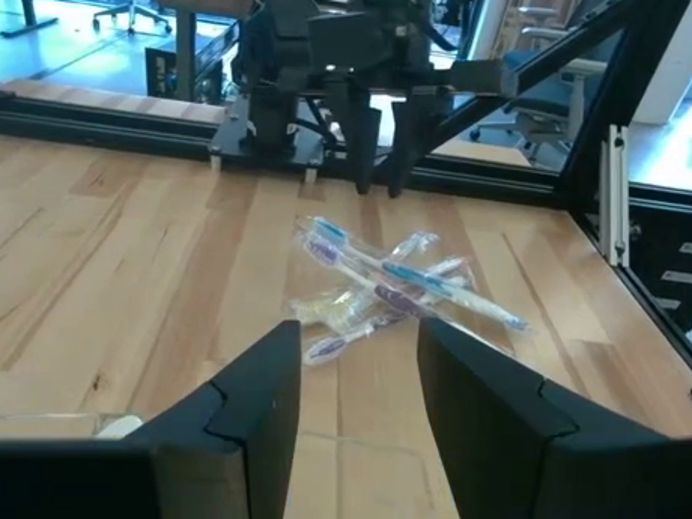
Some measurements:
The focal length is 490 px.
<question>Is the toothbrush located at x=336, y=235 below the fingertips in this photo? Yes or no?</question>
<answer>no</answer>
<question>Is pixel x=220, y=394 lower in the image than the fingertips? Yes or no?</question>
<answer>yes</answer>
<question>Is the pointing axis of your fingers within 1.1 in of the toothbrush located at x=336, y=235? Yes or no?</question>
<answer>no</answer>
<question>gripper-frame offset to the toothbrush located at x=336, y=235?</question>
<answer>0.1 in right; 2.6 in down; 11.1 in forward</answer>
